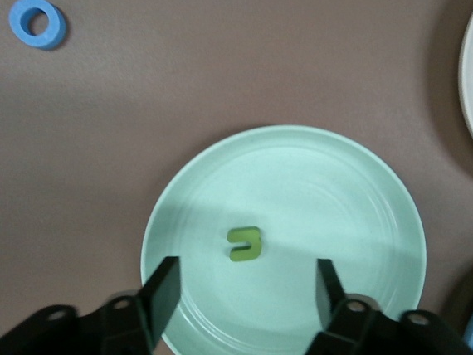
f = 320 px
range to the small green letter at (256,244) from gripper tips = 68 millimetres
